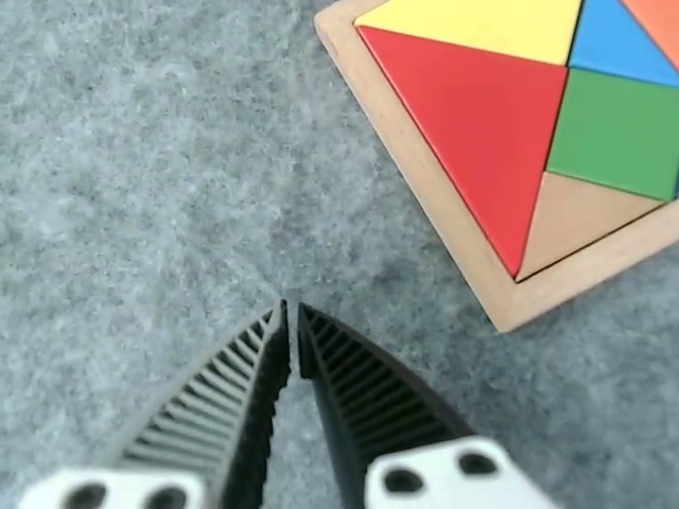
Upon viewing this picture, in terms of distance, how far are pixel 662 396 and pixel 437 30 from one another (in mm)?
131

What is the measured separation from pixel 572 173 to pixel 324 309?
86 millimetres

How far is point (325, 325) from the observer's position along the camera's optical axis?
0.12m

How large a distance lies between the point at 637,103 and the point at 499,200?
0.05 meters

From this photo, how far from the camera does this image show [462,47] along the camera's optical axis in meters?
0.16

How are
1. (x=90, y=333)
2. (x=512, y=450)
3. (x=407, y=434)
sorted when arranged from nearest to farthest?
(x=407, y=434) < (x=512, y=450) < (x=90, y=333)

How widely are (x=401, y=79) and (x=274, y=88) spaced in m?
0.05

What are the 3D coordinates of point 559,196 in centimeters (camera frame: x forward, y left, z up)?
(14.4, -6.6, 1.8)

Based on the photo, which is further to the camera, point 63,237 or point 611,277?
point 63,237

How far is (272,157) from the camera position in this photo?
0.542 feet

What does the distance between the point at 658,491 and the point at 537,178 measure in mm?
95

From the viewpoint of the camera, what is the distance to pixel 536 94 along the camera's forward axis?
15.0 cm

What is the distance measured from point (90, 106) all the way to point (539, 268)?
0.17m

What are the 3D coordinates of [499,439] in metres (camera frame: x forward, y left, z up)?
(0.140, -0.047, -0.054)

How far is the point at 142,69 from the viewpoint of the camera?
0.18 m

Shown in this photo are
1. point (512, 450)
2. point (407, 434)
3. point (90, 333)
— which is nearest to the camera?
point (407, 434)

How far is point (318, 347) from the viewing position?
0.12 metres

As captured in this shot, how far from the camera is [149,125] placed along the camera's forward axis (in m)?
0.17

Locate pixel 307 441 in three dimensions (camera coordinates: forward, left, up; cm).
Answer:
(14.6, 0.9, -5.7)

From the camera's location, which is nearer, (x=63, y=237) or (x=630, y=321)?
(x=630, y=321)

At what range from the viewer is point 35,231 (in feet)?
0.56

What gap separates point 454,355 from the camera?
146 mm
